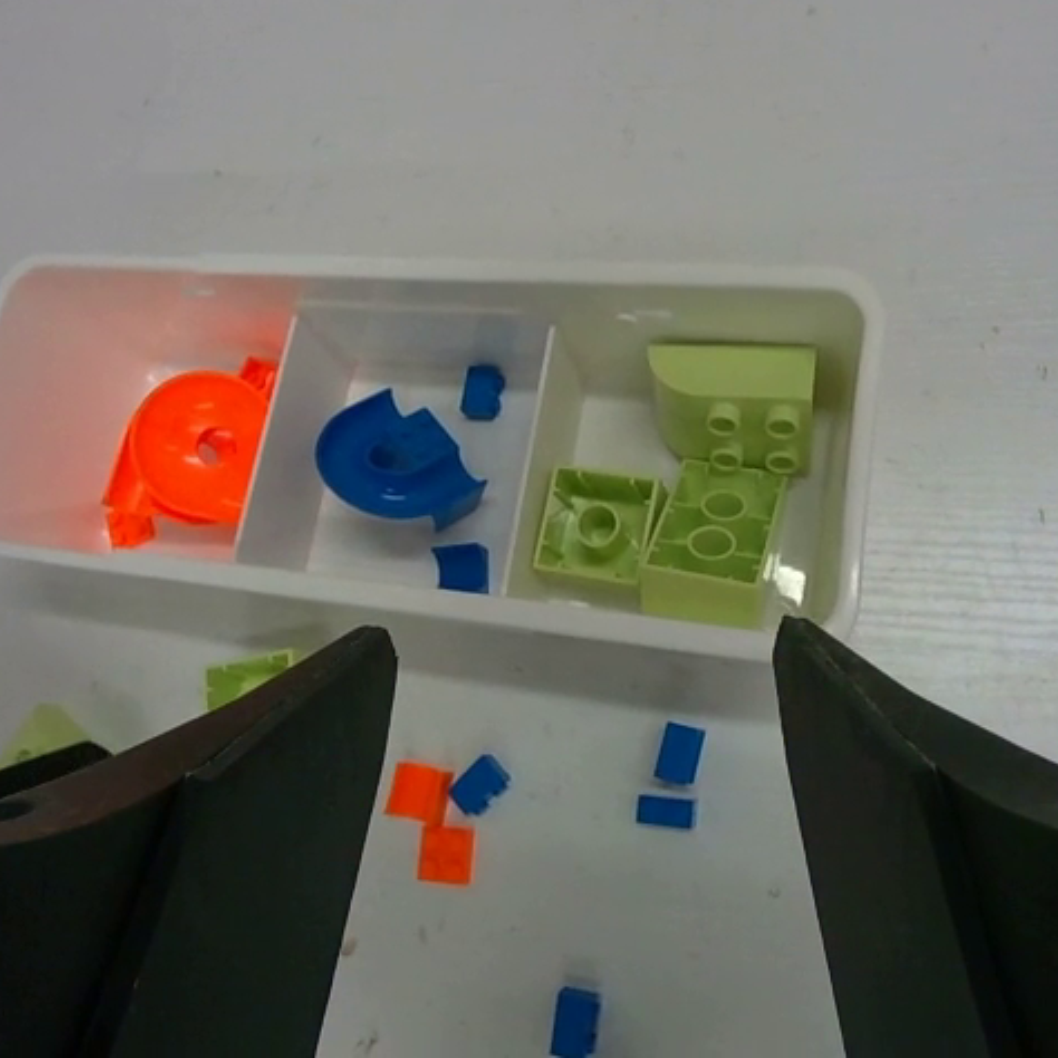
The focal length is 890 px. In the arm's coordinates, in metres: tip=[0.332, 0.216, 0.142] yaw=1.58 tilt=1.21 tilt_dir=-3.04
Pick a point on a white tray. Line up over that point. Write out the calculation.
White tray: at (85, 333)
Going straight down, the gripper lands at: (692, 717)
Error right in the picture ≈ -0.202 m
Error up in the picture ≈ 0.134 m
Picture right, in the arm's axes = (cos(yaw), sin(yaw)) = (cos(1.58), sin(1.58)) = (-0.009, 1.000)
Picture up, in the arm's axes = (-sin(yaw), cos(yaw)) = (-1.000, -0.009)
Move = error right * picture right + error up * picture up = -0.202 * (-0.009, 1.000) + 0.134 * (-1.000, -0.009) = (-0.132, -0.203) m
New position = tip + move = (0.332, 0.216) + (-0.132, -0.203) = (0.200, 0.013) m
Distance to move = sqrt((-0.132)^2 + (-0.203)^2) = 0.242 m
Lined up before moving (within 0.02 m)? 0.242 >= 0.02, so no
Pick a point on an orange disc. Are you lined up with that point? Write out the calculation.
Orange disc: at (195, 431)
Going straight down, the gripper lands at: (692, 717)
Error right in the picture ≈ -0.153 m
Error up in the picture ≈ 0.092 m
Picture right, in the arm's axes = (cos(yaw), sin(yaw)) = (cos(1.58), sin(1.58)) = (-0.009, 1.000)
Picture up, in the arm's axes = (-sin(yaw), cos(yaw)) = (-1.000, -0.009)
Move = error right * picture right + error up * picture up = -0.153 * (-0.009, 1.000) + 0.092 * (-1.000, -0.009) = (-0.091, -0.154) m
New position = tip + move = (0.332, 0.216) + (-0.091, -0.154) = (0.241, 0.062) m
Distance to move = sqrt((-0.091)^2 + (-0.154)^2) = 0.179 m
Lined up (within 0.02 m)? 0.179 >= 0.02, so no
